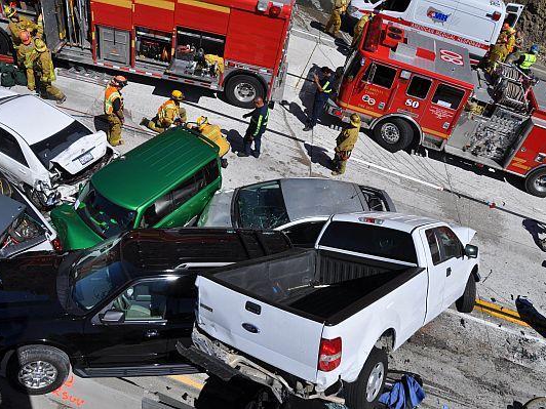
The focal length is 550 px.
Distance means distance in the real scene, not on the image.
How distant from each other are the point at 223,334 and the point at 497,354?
5.17m

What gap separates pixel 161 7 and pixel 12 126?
485 cm

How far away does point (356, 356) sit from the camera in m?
6.42

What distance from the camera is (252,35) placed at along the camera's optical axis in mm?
13296

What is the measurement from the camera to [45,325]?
688cm

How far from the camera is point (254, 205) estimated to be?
976 cm

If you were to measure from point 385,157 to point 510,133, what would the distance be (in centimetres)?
307

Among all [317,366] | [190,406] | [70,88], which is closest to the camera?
[317,366]

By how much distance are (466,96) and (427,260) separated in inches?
249

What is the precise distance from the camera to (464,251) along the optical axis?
28.9 ft

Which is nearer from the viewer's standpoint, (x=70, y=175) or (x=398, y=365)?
(x=398, y=365)

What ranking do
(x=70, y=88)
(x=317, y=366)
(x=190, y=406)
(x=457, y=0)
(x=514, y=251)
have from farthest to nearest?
(x=457, y=0), (x=70, y=88), (x=514, y=251), (x=190, y=406), (x=317, y=366)

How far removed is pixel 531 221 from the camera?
42.5 ft

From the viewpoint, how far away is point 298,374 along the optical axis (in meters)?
6.18

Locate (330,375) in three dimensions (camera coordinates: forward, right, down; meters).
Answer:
(6.07, 0.65, 1.90)

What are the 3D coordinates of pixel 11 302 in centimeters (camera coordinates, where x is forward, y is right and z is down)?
(706, -333, 126)

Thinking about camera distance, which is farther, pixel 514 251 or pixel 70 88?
pixel 70 88

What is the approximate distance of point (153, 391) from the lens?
25.1 ft

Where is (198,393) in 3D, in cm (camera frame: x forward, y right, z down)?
(769, -104, 265)

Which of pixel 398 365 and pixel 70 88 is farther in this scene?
pixel 70 88

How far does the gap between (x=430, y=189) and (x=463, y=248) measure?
15.0ft

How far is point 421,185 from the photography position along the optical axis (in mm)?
13327

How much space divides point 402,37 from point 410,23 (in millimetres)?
5048
